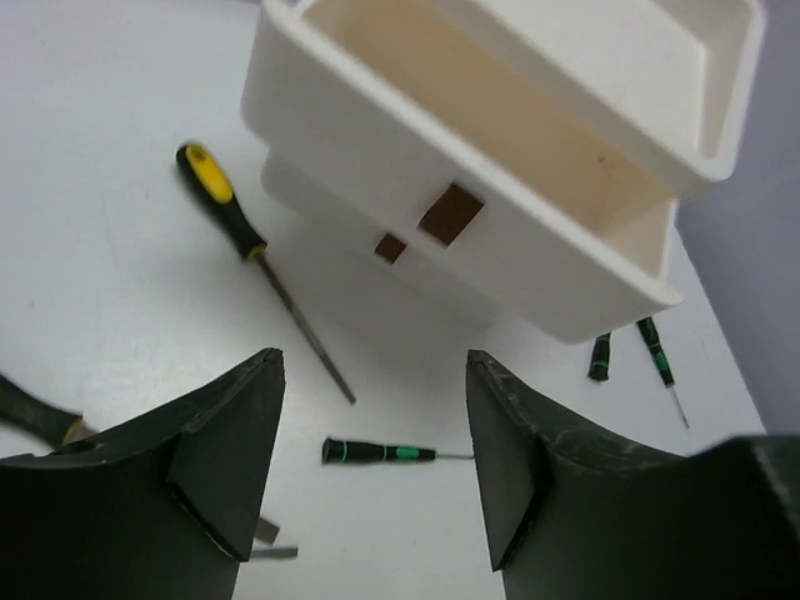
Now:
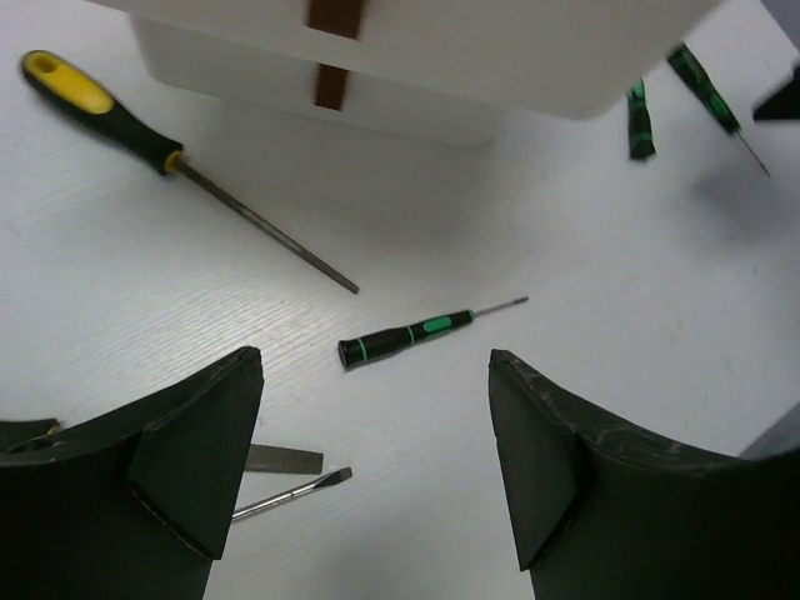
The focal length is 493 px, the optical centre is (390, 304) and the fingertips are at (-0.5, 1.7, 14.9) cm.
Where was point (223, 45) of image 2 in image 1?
[330, 192]
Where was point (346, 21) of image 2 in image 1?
[444, 236]
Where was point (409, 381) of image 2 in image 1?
[370, 492]
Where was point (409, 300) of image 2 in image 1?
[390, 424]
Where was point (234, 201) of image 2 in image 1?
[288, 298]
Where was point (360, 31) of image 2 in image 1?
[451, 243]
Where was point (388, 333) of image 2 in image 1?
[367, 445]
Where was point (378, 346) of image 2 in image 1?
[356, 453]
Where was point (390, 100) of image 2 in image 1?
[430, 272]
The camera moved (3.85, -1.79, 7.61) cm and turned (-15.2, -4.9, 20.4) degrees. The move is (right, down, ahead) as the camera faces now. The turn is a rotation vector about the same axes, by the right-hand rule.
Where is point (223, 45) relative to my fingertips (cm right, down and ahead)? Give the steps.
In image 1: (330, 192)
Lens distortion: small
Without the rotation = (330, 192) rotated by (15.2, 4.9, -20.4) degrees = (305, 71)
Shift in x = 305 - 223 = 82 px
Pixels from centre = 305 - 390 = -85 px
Depth = (focal length * move right - pixels from centre * move ahead) / shift = (493 * 3.85 - (-85) * 7.61) / 82 = (1898.05 - (-646.85)) / 82 = 2544.9 / 82 = 31.0 cm
Right of the camera ~ -10.7 cm
Down from the camera ~ -16.5 cm
Offset = (right, down, depth) - fingertips = (-10.7, -16.5, 31.0) - (-0.5, 1.7, 14.9) = (-10.2, -18.2, 16.1) cm
Between the fingers? no
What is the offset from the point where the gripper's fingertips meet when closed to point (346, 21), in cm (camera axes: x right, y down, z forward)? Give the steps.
In image 1: (444, 236)
Lens distortion: small
Without the rotation = (444, 236) rotated by (15.2, 4.9, -20.4) degrees = (438, 71)
Shift in x = 438 - 346 = 92 px
Pixels from centre = 438 - 390 = 48 px
Depth = (focal length * move right - pixels from centre * move ahead) / shift = (493 * 3.85 - 48 * 7.61) / 92 = (1898.05 - 365.28) / 92 = 1532.77 / 92 = 16.7 cm
Right of the camera = (x - centre x) * depth / focal length = (346 - 390) * 16.7 / 493 = -1.5 cm
Down from the camera = (y - centre y) * depth / focal length = (21 - 304) * 16.7 / 493 = -9.6 cm
Offset = (right, down, depth) - fingertips = (-1.5, -9.6, 16.7) - (-0.5, 1.7, 14.9) = (-1.0, -11.3, 1.8) cm
Between the fingers? no
